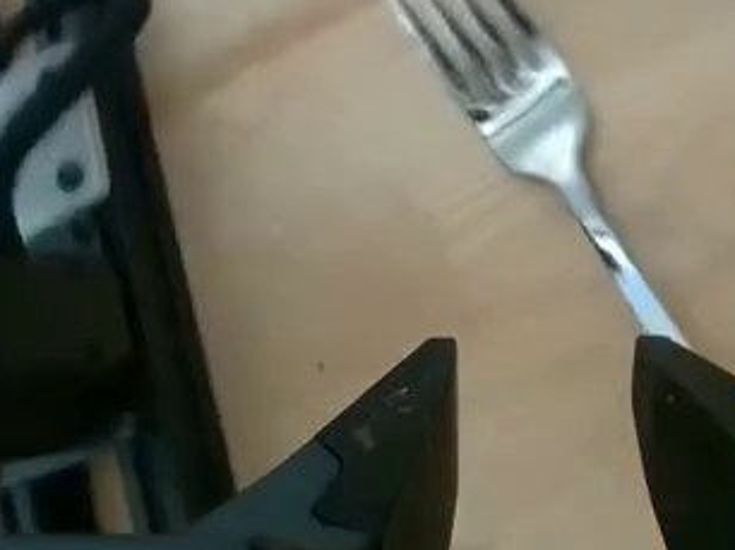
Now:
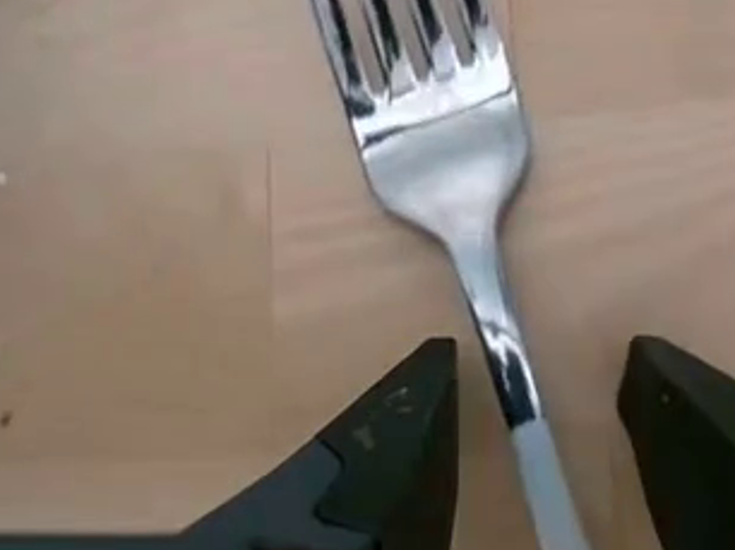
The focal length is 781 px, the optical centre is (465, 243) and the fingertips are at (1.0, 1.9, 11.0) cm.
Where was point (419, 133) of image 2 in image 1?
[521, 121]
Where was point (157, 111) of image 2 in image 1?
[351, 162]
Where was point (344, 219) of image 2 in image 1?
[479, 189]
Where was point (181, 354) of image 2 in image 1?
[405, 299]
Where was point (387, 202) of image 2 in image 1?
[511, 167]
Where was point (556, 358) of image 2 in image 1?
[639, 234]
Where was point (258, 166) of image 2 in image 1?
[418, 176]
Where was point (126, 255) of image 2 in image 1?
[357, 253]
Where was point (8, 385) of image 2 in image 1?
[315, 347]
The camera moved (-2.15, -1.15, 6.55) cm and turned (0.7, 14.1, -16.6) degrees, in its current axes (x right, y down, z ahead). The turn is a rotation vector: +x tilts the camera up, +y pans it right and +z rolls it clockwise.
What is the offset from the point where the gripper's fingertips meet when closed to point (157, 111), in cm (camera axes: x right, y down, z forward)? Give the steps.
In image 1: (351, 162)
Lens distortion: small, but the shift is too small to rely on once the turn is undone
Depth by eye ≈ 12.2 cm
Right of the camera = (x - centre x) · depth / focal length = (157 - 465) · 12.2 / 781 = -4.8 cm
Down from the camera = (y - centre y) · depth / focal length = (111 - 243) · 12.2 / 781 = -2.1 cm
From the fingertips = (right, down, depth) - fingertips = (-4.8, -2.1, 12.2) - (1.0, 1.9, 11.0) = (-5.8, -4.0, 1.2) cm
Between the fingers? no
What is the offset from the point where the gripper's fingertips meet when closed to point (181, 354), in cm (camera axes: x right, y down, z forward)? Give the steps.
In image 1: (405, 299)
Lens distortion: small
Corrected for the turn = (405, 299) rotated by (-0.7, -14.1, 16.6) degrees = (190, 262)
Disparity in y = 262 - 354 = -92 px
Pixels from centre = 262 - 243 = 19 px
Depth = (focal length · move down - pixels from centre · move ahead) / disparity = (781 · (-1.15) - 19 · 6.55) / (-92) = (-898.15 - 124.45) / (-92) = -1022.6 / (-92) = 11.1 cm
Right of the camera = (x - centre x) · depth / focal length = (181 - 465) · 11.1 / 781 = -4.0 cm
Down from the camera = (y - centre y) · depth / focal length = (354 - 243) · 11.1 / 781 = 1.6 cm
From the fingertips = (right, down, depth) - fingertips = (-4.0, 1.6, 11.1) - (1.0, 1.9, 11.0) = (-5.0, -0.3, 0.1) cm
Between the fingers? no
